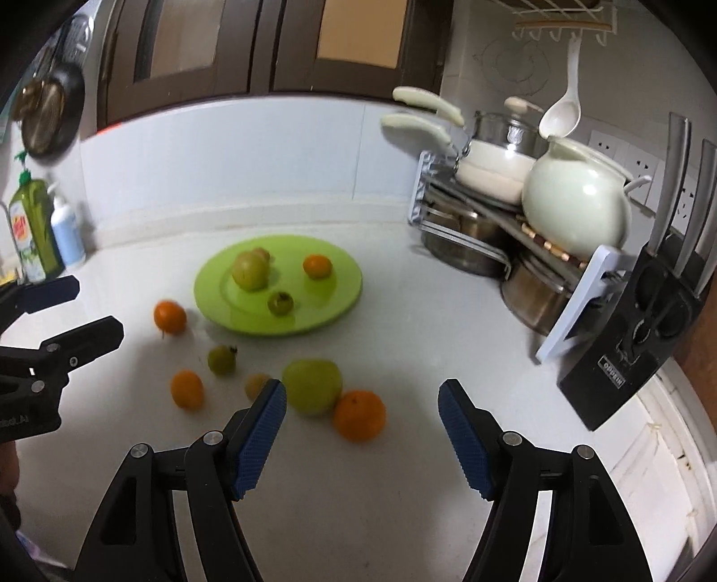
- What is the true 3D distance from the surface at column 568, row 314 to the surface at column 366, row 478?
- Roughly 25.3 centimetres
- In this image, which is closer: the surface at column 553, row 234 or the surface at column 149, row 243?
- The surface at column 553, row 234
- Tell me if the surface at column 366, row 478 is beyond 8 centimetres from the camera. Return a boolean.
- True
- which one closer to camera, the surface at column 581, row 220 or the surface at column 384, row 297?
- The surface at column 581, row 220
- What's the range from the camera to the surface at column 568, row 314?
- Roughly 23.4 centimetres
